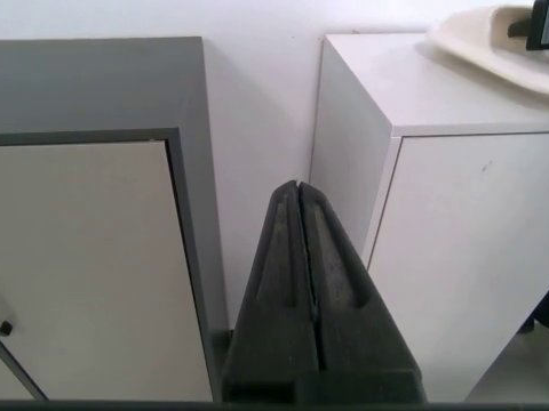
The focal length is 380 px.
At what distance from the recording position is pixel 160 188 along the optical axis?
1.125 ft

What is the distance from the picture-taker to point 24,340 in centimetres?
45.6

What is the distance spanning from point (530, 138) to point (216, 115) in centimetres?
41.9

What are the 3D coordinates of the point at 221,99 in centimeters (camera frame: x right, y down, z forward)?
(-8.3, -16.4, 58.1)

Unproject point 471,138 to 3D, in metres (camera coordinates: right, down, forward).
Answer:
(0.185, -0.063, 0.352)

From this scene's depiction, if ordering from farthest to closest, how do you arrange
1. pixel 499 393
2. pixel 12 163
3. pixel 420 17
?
pixel 499 393, pixel 420 17, pixel 12 163

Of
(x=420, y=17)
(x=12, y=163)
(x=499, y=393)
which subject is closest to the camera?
(x=12, y=163)

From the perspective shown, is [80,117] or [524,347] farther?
[524,347]

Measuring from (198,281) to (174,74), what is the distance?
0.808ft

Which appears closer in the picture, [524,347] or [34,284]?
[34,284]

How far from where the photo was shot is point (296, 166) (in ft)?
2.155

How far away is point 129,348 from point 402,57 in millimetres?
510

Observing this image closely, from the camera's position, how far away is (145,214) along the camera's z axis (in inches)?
14.05

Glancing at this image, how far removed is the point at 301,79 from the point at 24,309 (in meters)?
0.478

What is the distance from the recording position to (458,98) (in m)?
0.384

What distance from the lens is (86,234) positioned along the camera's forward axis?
0.364 meters

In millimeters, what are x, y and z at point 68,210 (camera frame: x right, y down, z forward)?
(-194, 5, 346)

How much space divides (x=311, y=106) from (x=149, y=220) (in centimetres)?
34.3

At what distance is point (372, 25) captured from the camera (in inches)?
21.06

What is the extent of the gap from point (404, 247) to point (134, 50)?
418 mm

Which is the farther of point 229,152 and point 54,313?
point 229,152

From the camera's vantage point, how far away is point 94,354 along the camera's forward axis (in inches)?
18.98

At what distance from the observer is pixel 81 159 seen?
318mm
